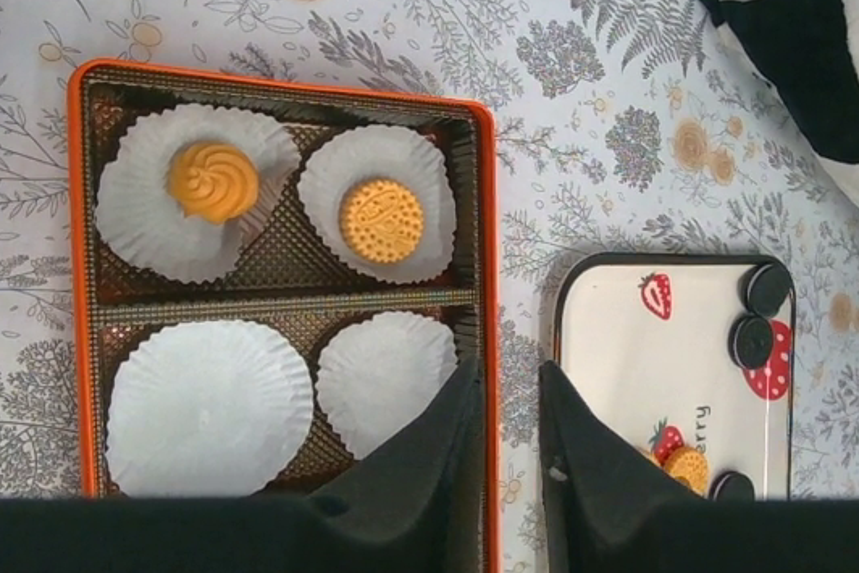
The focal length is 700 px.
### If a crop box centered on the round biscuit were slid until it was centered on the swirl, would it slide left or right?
left

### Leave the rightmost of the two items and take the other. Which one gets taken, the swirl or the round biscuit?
the swirl

